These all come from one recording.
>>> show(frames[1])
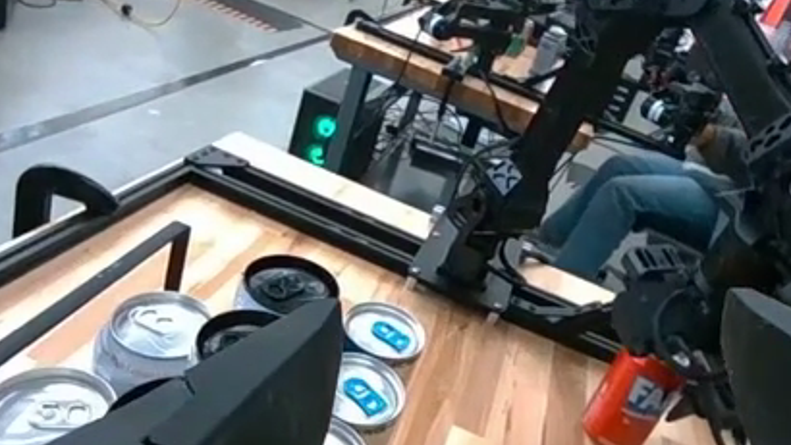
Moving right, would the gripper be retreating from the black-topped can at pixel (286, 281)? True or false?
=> true
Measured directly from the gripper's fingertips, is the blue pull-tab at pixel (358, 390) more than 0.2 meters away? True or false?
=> true
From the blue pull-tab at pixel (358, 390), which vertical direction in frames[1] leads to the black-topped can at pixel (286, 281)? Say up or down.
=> up
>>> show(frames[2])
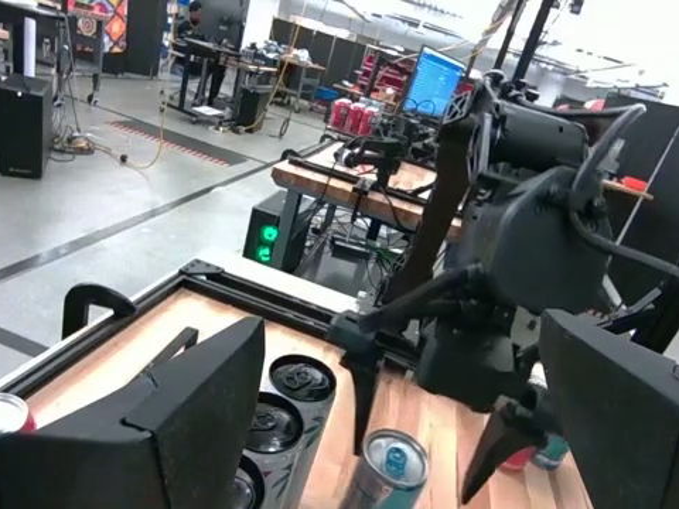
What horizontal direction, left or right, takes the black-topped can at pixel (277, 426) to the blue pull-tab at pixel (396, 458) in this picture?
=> right
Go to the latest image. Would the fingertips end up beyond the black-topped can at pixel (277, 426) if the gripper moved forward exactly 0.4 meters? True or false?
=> true
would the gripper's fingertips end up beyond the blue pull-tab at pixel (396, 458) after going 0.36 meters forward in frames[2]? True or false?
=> true
